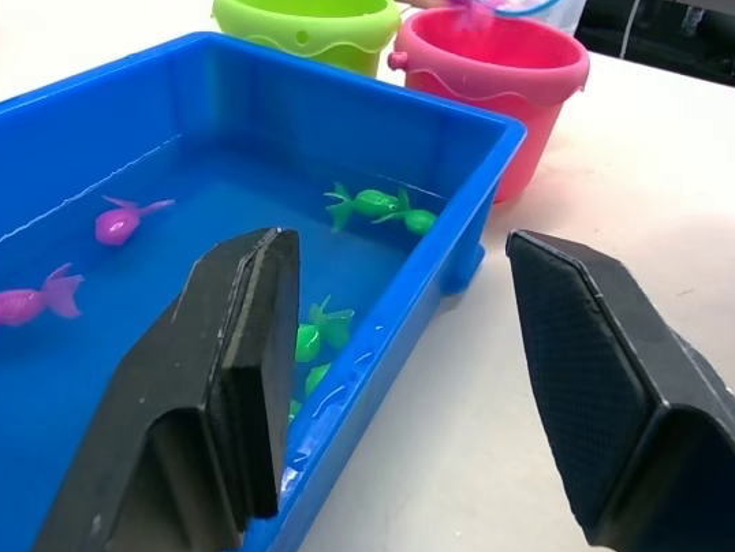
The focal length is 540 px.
**Question:** The spot at pixel column 511, row 85 — depth? Round it.
**Answer:** about 0.28 m

**Question:** How far back from the lens is the spot at pixel column 176, row 213? Round it.
**Answer:** about 0.28 m

**Question:** What's the camera-distance offset of the spot at pixel column 456, row 23 beyond the spot at pixel column 425, row 258? Round it.
**Answer:** about 0.16 m

**Question:** What depth would a depth sensor at the camera report for the spot at pixel column 189, row 67? Round it.
**Answer:** about 0.30 m

**Question:** Please report the distance between the lens and the spot at pixel column 319, row 34. Round it.
**Answer:** about 0.30 m

